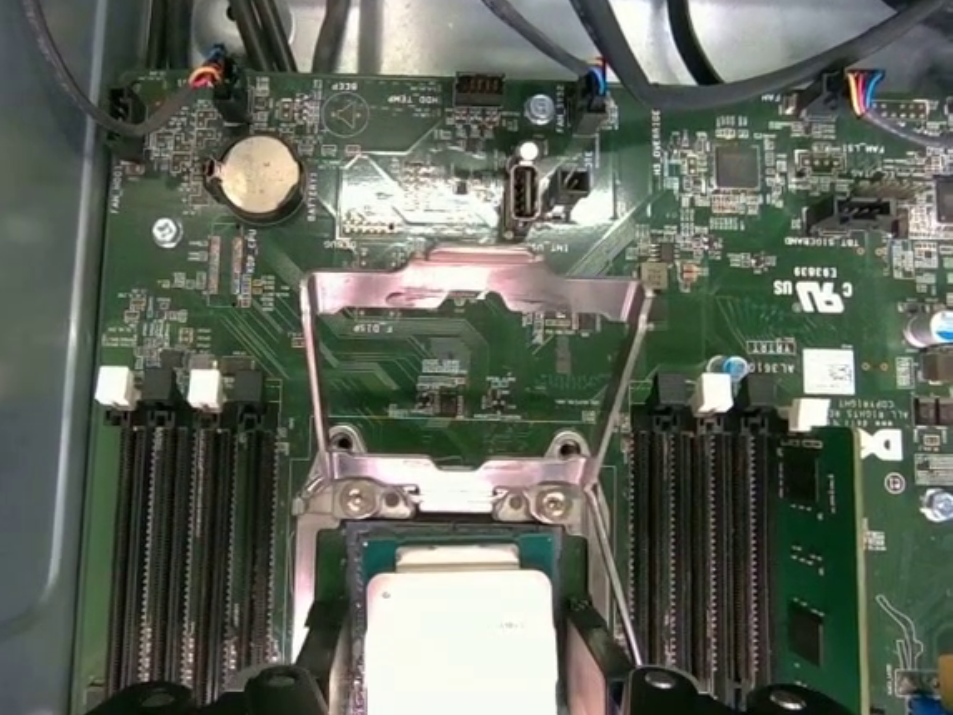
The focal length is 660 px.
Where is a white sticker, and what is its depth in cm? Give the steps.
Position in the image: (829, 374)
Endpoints: (804, 372), (854, 372)
Size in pixels = 854 - 804 = 50 px
Real size ~ 1.3 cm
Depth = focal length * real size / size in pixels = 660 * 1.3 / 50 = 17.2 cm
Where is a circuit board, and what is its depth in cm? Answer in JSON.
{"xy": [707, 205], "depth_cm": 17.0}
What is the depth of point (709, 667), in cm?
15.5
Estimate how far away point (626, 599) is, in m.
0.16
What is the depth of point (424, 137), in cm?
17.1
